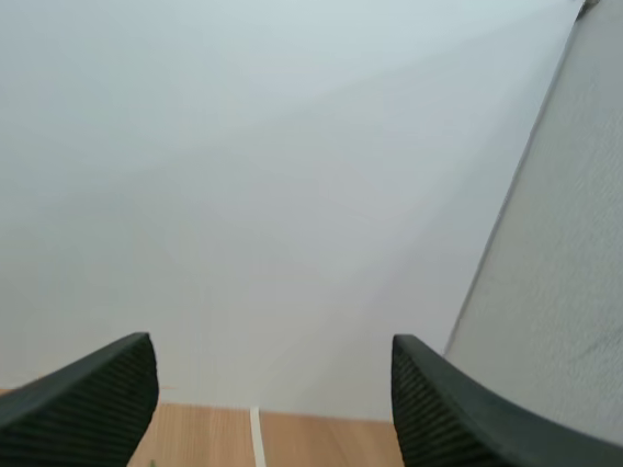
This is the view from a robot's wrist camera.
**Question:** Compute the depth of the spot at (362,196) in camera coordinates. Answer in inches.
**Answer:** Approximately 20.6 in.

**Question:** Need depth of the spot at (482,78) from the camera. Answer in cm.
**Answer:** It's about 51.0 cm away.

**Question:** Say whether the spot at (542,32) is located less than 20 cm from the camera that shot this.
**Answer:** No.

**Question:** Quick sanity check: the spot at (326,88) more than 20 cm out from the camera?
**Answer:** Yes.

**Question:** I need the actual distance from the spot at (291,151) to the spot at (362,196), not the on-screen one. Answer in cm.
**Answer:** The distance is about 10.5 cm.

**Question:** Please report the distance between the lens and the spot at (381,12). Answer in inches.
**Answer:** About 18.2 in from the camera.

